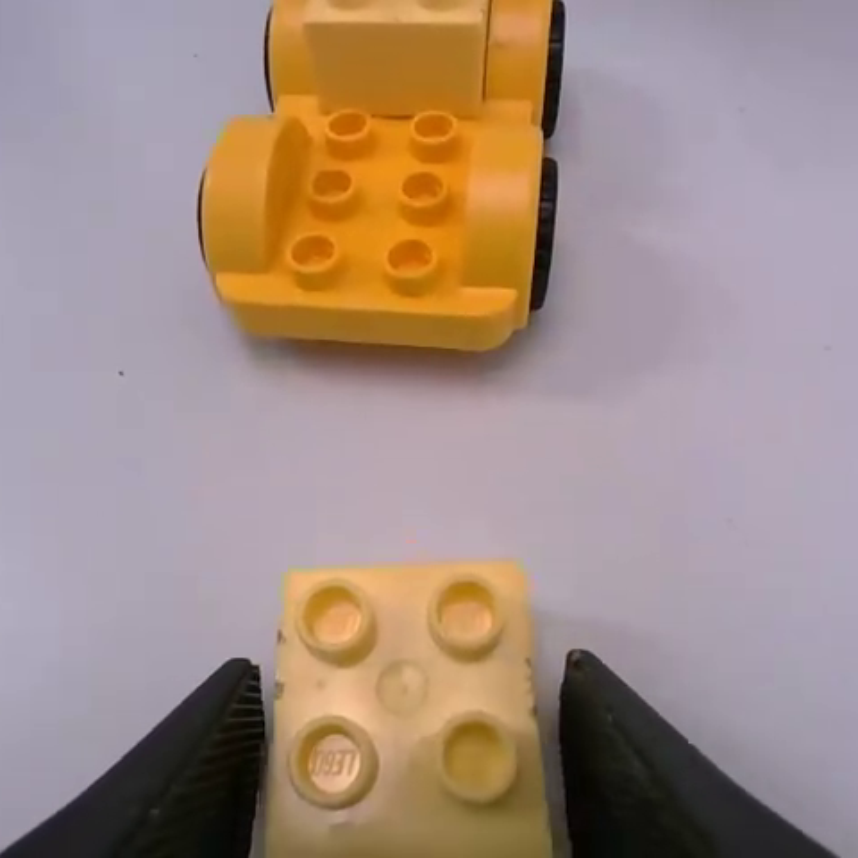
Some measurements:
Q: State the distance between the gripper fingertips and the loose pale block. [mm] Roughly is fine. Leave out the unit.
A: 11
